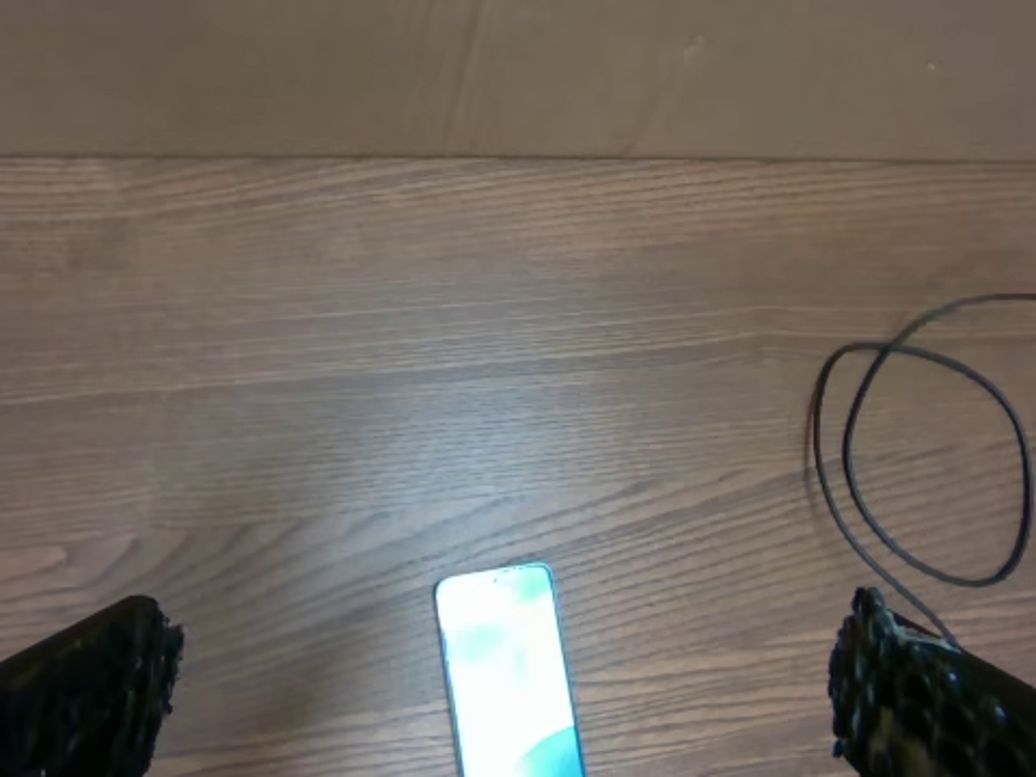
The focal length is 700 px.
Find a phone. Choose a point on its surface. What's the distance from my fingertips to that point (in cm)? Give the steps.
Where the fingertips would meet: at (506, 638), depth ≈ 9.5 cm
Phone: at (495, 605), depth ≈ 44.3 cm
Ahead = object depth - fingertip depth = 44.3 - 9.5 = 34.8 cm
Right of the fingertips ≈ -1.1 cm
Down from the fingertips ≈ 10.2 cm
Distance = √(ahead² + right² + down²) = √(34.8² + (-1.1)² + 10.2²) = 36.3 cm
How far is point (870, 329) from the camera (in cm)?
57.4
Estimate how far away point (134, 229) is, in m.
0.46
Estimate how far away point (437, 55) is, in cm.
42.7
